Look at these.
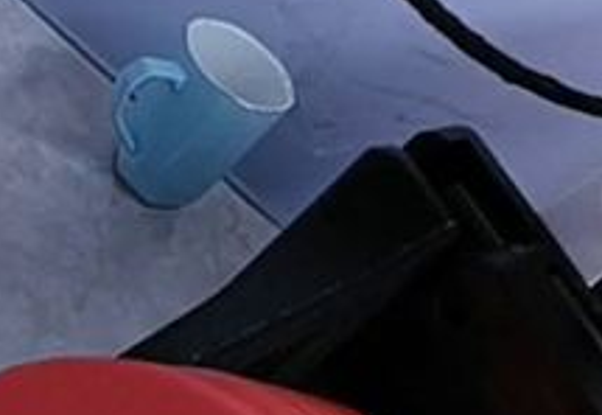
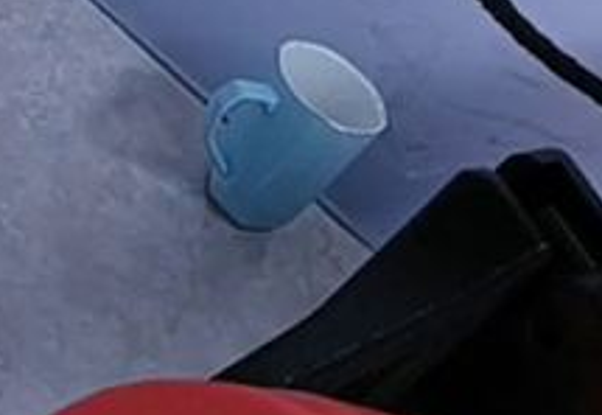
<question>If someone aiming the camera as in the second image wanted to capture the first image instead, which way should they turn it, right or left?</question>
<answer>Right</answer>
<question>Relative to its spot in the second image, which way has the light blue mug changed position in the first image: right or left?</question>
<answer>Left</answer>
